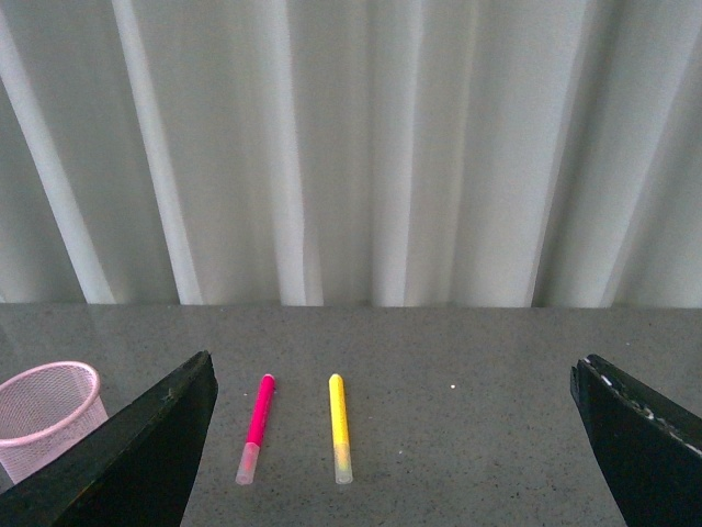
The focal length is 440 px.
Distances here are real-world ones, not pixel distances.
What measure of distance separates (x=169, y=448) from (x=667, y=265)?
736 mm

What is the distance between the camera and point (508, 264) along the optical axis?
2.034 ft

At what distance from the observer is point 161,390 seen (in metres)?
0.083

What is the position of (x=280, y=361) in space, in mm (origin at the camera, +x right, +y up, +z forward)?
(-88, -115, 543)

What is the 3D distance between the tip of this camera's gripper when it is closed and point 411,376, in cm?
43.3

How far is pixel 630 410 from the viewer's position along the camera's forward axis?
0.080 m

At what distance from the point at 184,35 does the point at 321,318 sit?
0.391 m

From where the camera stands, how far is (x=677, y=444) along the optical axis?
7.0 cm

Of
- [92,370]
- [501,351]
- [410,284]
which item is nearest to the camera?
[92,370]

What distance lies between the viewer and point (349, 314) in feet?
2.098

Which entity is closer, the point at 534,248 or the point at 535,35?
the point at 535,35

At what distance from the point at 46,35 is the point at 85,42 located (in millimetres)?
37

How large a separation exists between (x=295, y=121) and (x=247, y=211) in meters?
0.163

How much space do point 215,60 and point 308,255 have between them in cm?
26.8

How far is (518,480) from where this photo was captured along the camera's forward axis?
1.287ft

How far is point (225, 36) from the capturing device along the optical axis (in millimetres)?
504

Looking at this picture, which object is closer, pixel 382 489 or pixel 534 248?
pixel 382 489

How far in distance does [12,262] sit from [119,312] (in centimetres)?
17.6

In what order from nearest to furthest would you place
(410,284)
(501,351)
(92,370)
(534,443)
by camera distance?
(92,370)
(534,443)
(501,351)
(410,284)

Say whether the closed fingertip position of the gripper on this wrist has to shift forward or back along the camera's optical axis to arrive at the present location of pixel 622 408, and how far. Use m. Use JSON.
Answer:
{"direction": "back", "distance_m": 0.018}

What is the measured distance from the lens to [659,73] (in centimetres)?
48.1

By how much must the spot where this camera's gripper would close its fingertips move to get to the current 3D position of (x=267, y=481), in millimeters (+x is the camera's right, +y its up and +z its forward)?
(-84, -170, 294)

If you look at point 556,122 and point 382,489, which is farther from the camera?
point 556,122

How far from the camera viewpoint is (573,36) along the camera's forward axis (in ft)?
1.500

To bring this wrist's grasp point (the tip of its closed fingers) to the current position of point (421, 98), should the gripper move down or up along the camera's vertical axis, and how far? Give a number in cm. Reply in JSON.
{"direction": "up", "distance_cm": 22.2}

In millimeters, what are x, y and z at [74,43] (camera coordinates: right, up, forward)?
(-324, 264, 506)

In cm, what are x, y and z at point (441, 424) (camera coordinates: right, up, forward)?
(9.3, -16.0, 45.0)
